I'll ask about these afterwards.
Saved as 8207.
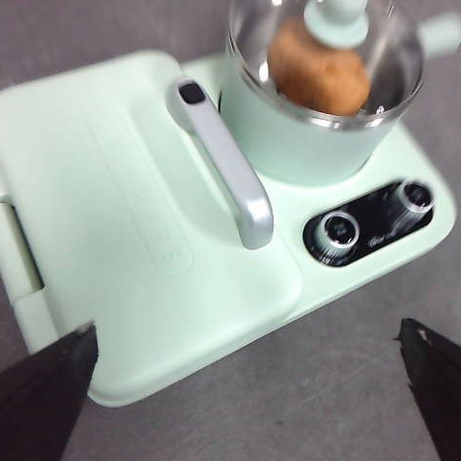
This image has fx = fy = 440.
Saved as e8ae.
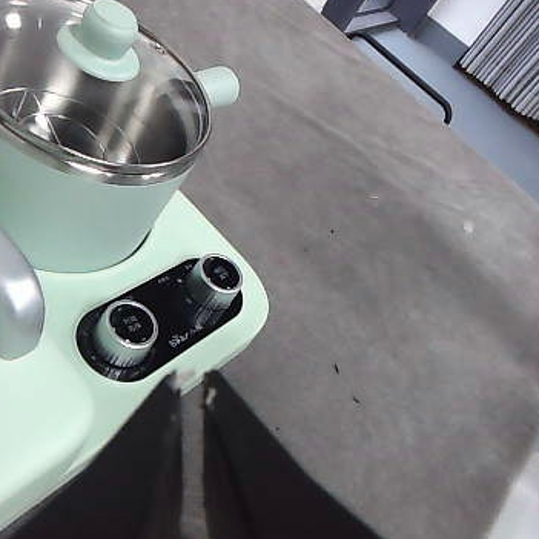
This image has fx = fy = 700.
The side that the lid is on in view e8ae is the left.
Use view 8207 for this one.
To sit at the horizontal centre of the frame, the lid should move left.
